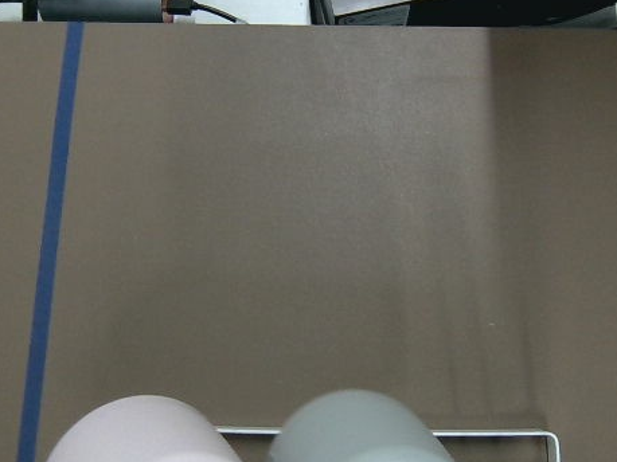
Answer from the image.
Prompt: What distance is the surface at x=612, y=425 from the camera at, in mm? Reply in plain English.
Response: Maybe 326mm.

Prompt: Looking at this photo, what's the depth of the surface at x=479, y=351, in mm? Reply in plain English.
Response: Roughly 338mm.

Prompt: Depth estimate for the surface at x=19, y=155, please. (in mm) Reply in plain English.
Response: It's about 375mm away.

Prompt: Calculate the distance from the surface at x=398, y=388 to the surface at x=166, y=259. (in mm) Reply in plain English.
Response: roughly 149mm

